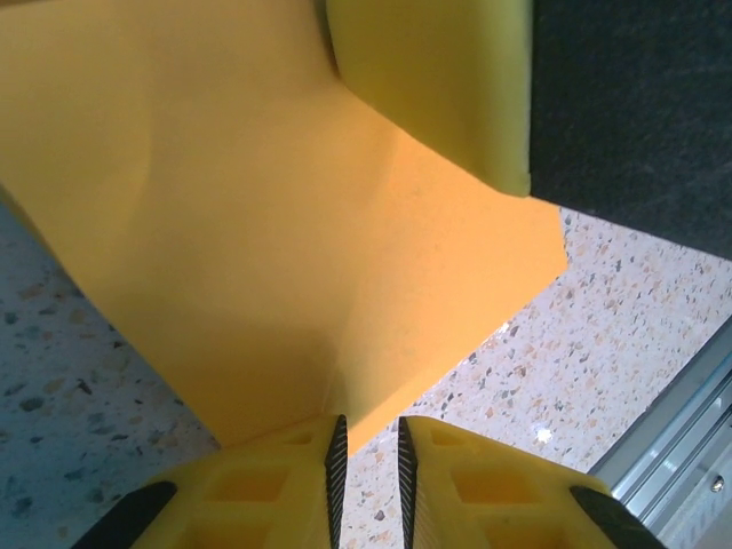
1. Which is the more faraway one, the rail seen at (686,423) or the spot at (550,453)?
rail seen at (686,423)
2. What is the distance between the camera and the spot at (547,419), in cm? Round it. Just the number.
14
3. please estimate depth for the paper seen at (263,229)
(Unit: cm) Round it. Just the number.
8
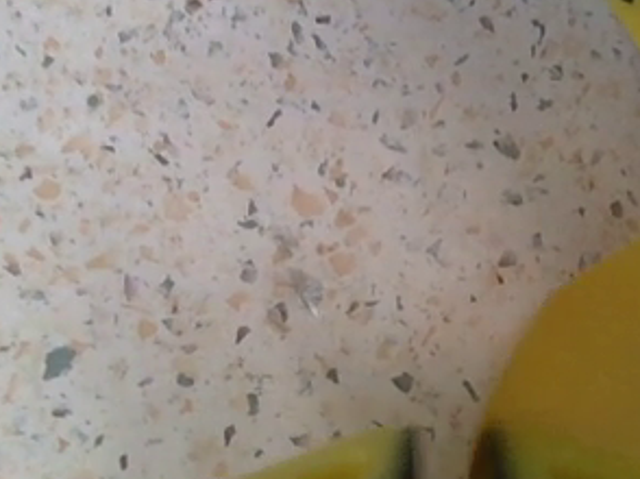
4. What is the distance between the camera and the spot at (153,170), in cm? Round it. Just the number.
13
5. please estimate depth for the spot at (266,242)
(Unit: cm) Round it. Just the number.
13
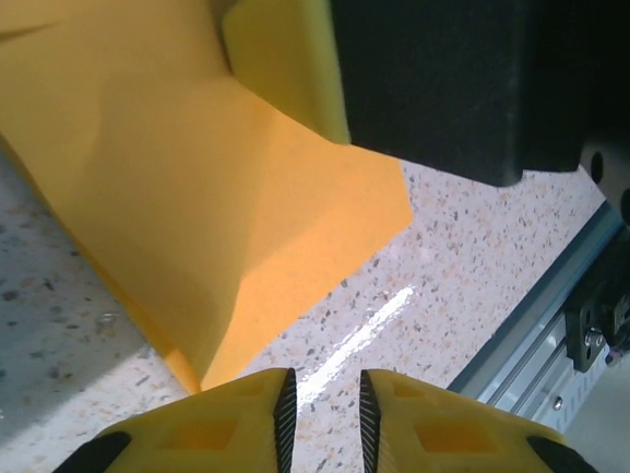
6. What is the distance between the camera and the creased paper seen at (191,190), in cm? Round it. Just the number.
11
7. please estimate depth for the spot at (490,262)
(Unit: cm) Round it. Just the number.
20
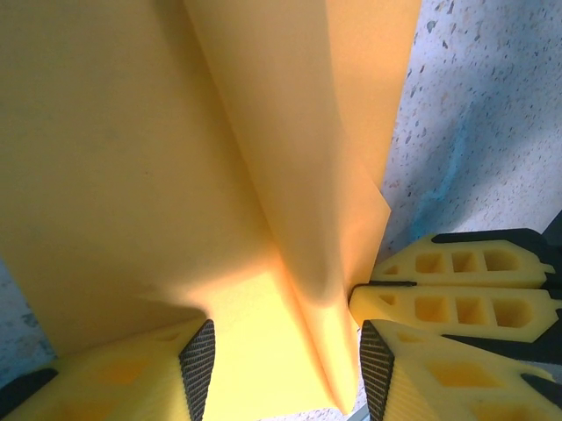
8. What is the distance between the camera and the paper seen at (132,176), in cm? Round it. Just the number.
6
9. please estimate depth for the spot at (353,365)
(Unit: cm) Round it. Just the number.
14
